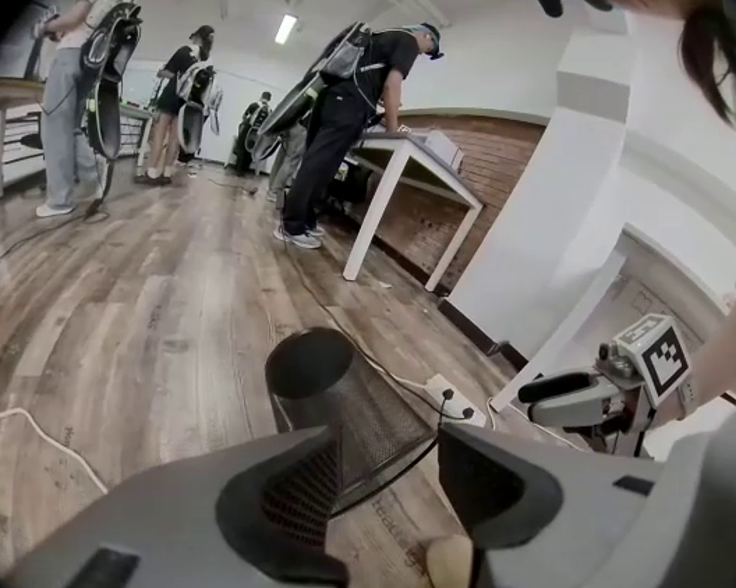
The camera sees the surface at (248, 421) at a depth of 34.5 cm.
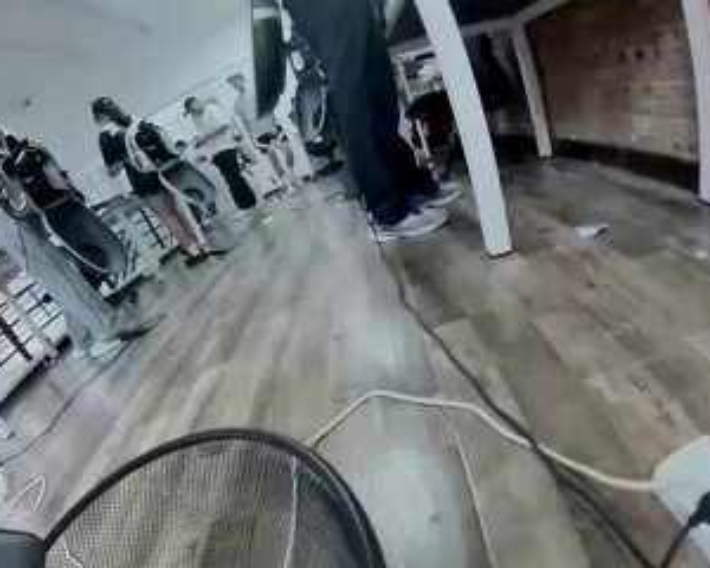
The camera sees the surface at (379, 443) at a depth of 47.8 cm.
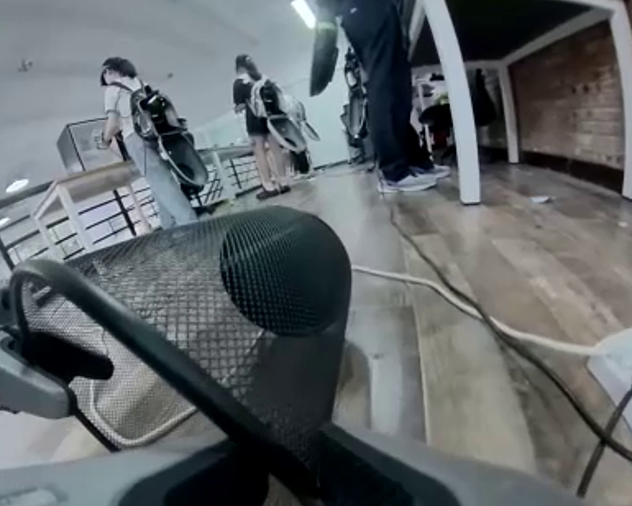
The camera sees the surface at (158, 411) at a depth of 25.3 cm.
